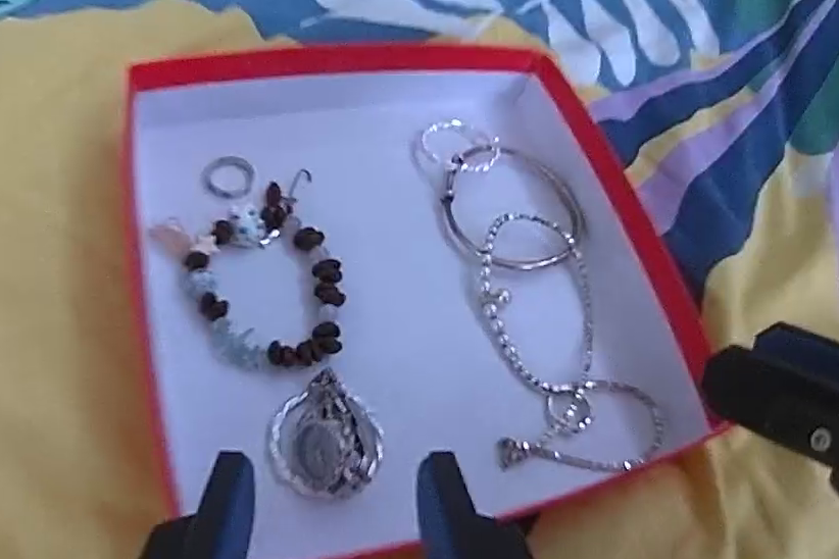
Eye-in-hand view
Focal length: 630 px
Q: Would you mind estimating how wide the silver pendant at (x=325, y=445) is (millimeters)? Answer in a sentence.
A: The silver pendant at (x=325, y=445) is roughly 40 mm across.
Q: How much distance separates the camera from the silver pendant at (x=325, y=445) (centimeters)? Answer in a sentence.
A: In this image, the depth of the silver pendant at (x=325, y=445) is roughly 21.2 cm.
